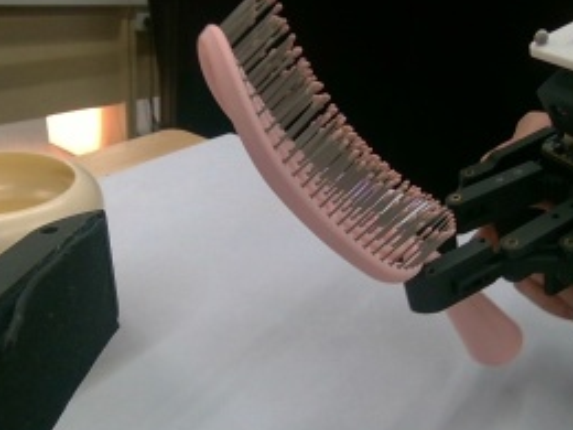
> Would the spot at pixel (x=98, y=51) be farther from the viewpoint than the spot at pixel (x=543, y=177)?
yes
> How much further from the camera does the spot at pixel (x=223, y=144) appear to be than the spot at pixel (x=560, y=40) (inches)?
~15.3 in
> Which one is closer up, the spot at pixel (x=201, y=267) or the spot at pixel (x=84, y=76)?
the spot at pixel (x=201, y=267)
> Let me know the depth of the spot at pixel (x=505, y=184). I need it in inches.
~9.0 in
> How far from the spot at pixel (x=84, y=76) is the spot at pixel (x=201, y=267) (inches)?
~60.6 in
